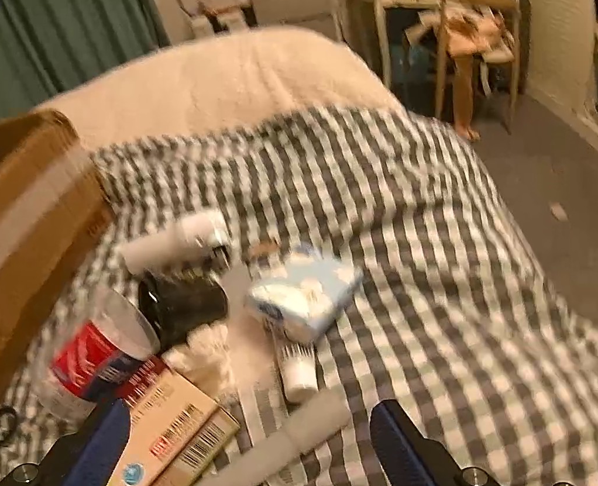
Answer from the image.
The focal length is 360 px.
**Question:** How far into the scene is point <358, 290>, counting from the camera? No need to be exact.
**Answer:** about 26cm

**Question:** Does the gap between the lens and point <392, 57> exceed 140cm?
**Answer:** yep

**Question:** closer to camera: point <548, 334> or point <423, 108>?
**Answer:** point <548, 334>

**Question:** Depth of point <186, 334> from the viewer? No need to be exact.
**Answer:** about 22cm

